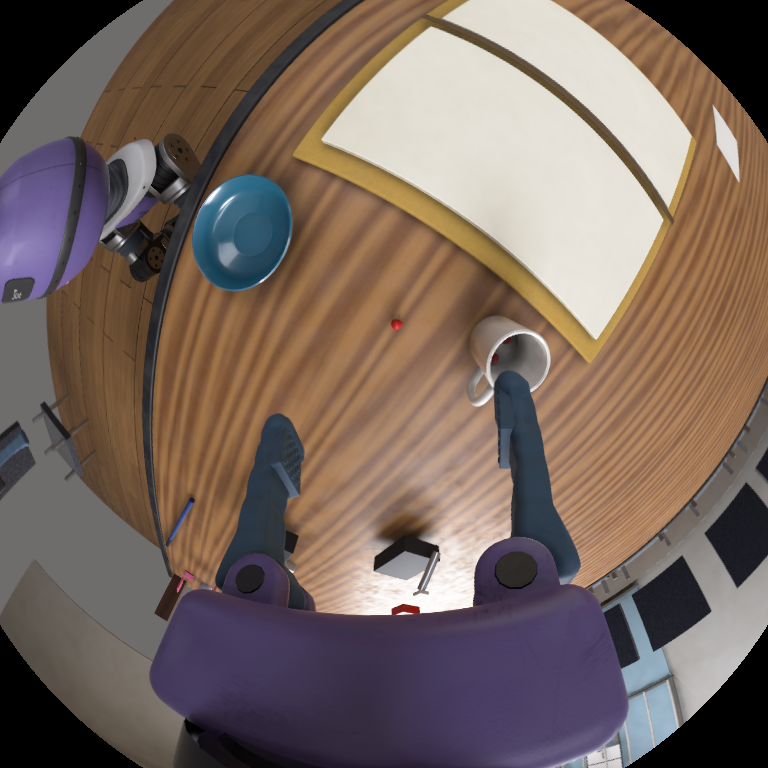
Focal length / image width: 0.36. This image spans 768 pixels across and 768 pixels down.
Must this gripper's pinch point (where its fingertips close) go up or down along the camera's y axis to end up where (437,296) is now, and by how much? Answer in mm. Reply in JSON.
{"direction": "up", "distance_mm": 124}

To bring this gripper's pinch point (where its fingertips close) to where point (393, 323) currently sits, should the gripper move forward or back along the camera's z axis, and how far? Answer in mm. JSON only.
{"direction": "forward", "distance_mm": 190}

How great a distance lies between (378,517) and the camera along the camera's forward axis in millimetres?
494

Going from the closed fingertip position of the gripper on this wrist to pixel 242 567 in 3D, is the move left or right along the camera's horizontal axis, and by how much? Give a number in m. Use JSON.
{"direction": "left", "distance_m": 0.042}

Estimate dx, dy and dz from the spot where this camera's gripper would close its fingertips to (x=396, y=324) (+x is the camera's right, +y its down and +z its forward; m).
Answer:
(0.011, -0.088, 0.188)

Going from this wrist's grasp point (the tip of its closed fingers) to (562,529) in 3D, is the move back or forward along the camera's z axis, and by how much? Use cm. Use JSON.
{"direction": "back", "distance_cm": 8.6}

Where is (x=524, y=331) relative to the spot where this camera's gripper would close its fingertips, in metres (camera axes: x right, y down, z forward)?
(0.136, -0.069, 0.110)

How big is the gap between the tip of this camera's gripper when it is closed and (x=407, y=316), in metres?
0.222

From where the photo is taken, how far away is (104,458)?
5.690ft

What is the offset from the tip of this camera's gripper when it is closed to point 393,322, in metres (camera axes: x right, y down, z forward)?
(0.008, -0.091, 0.190)

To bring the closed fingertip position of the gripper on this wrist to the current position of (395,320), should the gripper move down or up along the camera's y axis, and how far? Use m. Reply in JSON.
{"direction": "up", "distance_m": 0.093}

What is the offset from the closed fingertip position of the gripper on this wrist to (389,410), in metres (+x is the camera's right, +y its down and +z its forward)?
(0.004, 0.021, 0.254)

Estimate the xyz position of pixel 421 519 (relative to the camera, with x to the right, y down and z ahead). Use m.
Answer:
(0.074, 0.268, 0.492)

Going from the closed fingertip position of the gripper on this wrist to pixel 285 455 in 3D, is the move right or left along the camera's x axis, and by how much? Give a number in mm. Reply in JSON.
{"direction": "left", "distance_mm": 47}

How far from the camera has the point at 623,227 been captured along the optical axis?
0.227 meters

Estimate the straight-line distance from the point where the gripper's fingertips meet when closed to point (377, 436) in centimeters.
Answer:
28.2

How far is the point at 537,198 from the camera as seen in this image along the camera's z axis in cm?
23.4
